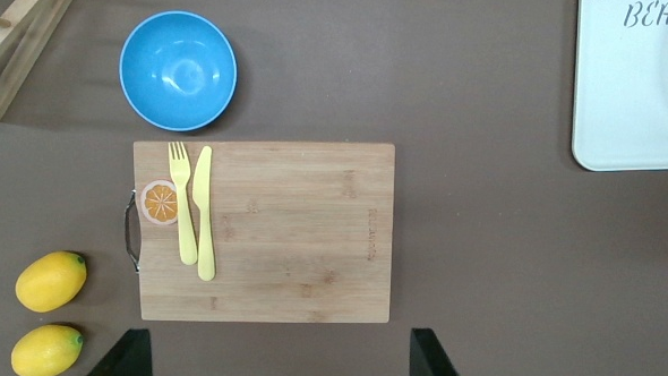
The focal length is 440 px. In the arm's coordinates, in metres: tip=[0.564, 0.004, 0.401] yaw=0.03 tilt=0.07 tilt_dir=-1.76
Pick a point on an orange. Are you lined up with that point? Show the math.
Orange: at (159, 201)
Where the gripper would land: (306, 172)
Gap right in the picture ≈ -0.186 m
Gap up in the picture ≈ -0.032 m
Picture right, in the arm's axes = (cos(yaw), sin(yaw)) = (cos(0.03), sin(0.03)) = (1.000, 0.030)
Picture up, in the arm's axes = (-sin(yaw), cos(yaw)) = (-0.030, 1.000)
Move = gap right * picture right + gap up * picture up = -0.186 * (1.000, 0.030) + (-0.032) * (-0.030, 1.000) = (-0.185, -0.038) m
New position = tip + move = (0.564, 0.004) + (-0.185, -0.038) = (0.379, -0.034) m
Length of the move = sqrt((-0.185)^2 + (-0.038)^2) = 0.189 m
Lined up (within 0.02 m)? 0.189 >= 0.02, so no
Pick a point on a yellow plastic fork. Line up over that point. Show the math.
Yellow plastic fork: at (178, 153)
Where the gripper would land: (306, 172)
Gap right in the picture ≈ -0.158 m
Gap up in the picture ≈ 0.027 m
Picture right, in the arm's axes = (cos(yaw), sin(yaw)) = (cos(0.03), sin(0.03)) = (1.000, 0.030)
Picture up, in the arm's axes = (-sin(yaw), cos(yaw)) = (-0.030, 1.000)
Move = gap right * picture right + gap up * picture up = -0.158 * (1.000, 0.030) + 0.027 * (-0.030, 1.000) = (-0.159, 0.022) m
New position = tip + move = (0.564, 0.004) + (-0.159, 0.022) = (0.405, 0.026) m
Length of the move = sqrt((-0.159)^2 + 0.022^2) = 0.161 m
Lined up before moving (within 0.02 m)? 0.161 >= 0.02, so no
